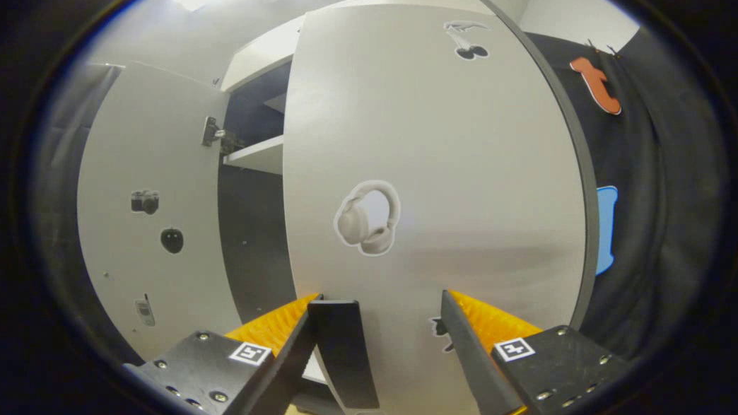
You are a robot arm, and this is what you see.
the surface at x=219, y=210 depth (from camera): 340 mm
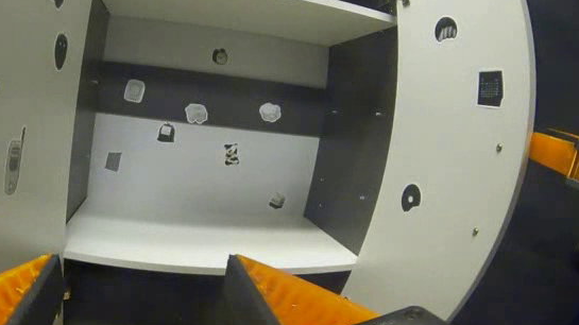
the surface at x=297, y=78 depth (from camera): 725 mm
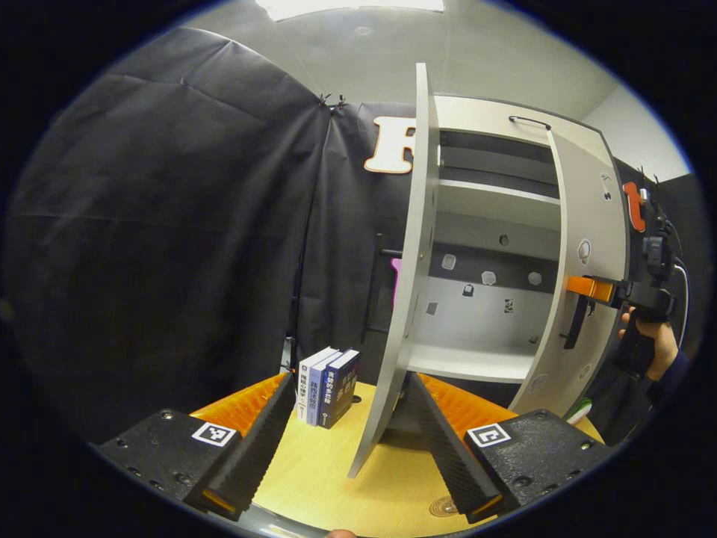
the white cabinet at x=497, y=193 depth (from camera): 444 mm
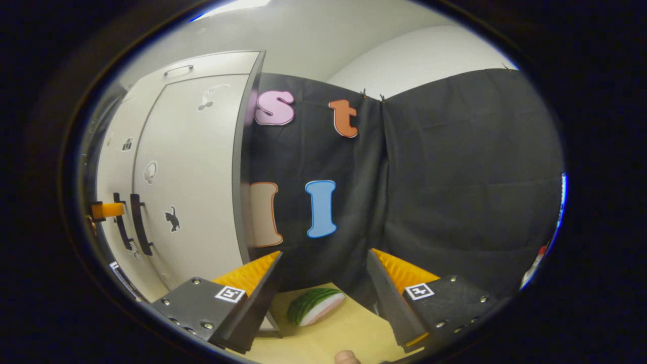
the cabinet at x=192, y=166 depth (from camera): 233 mm
